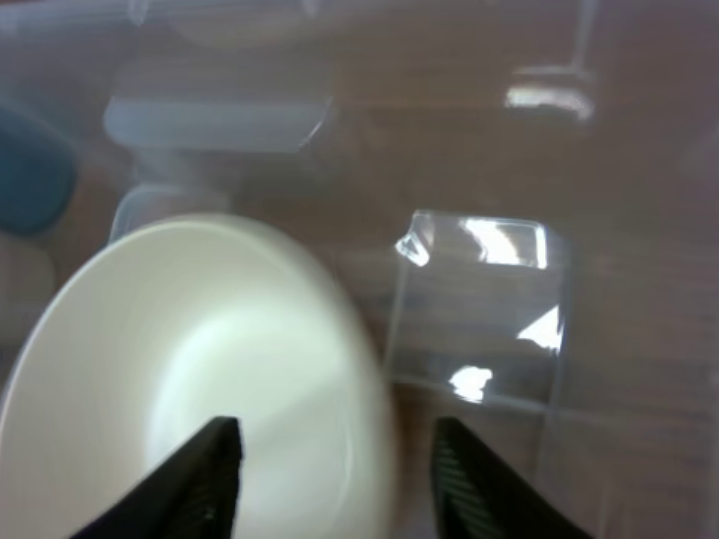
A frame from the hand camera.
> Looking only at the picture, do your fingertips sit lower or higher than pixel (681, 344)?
lower
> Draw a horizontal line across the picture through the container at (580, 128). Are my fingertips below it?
yes
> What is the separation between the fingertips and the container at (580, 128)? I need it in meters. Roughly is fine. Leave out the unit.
0.19
